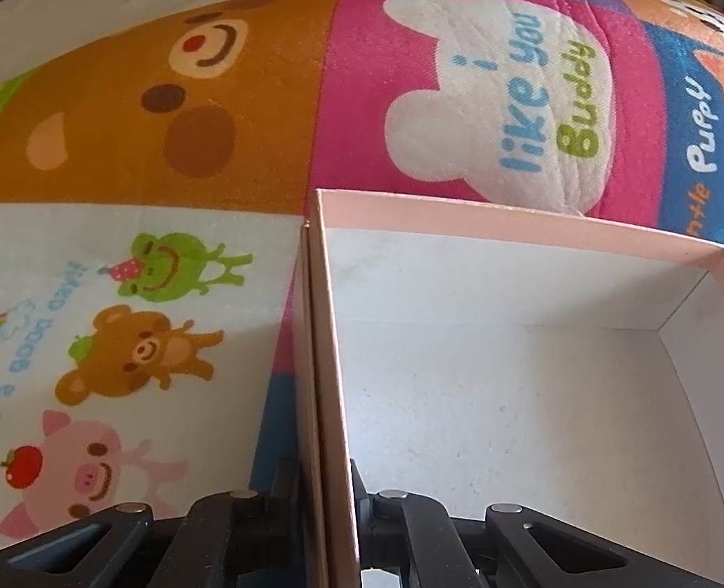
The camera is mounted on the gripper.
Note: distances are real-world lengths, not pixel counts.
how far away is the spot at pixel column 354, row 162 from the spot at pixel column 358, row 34 7.3 cm
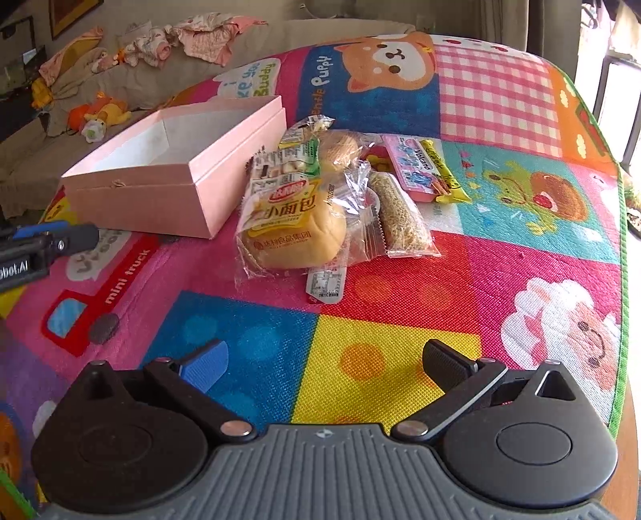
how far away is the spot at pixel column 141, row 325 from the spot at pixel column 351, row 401 14.2 cm
